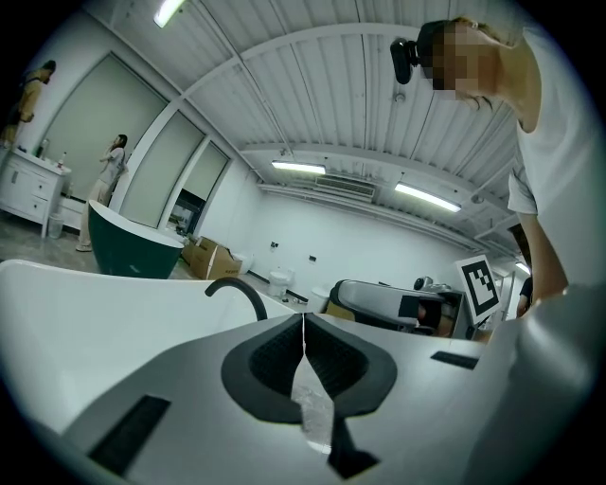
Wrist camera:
Input: Report the depth value at pixel (x=384, y=183). I need it in m. Round it. Answer in JSON.
Output: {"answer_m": 2.4}
Input: Which is nearest the camera out of pixel (x=289, y=152) and pixel (x=294, y=121)? Answer in JSON.
Output: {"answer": "pixel (x=294, y=121)"}
Input: is the camera less than 3 meters away from pixel (x=304, y=149)
Answer in JSON.
Output: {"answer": true}
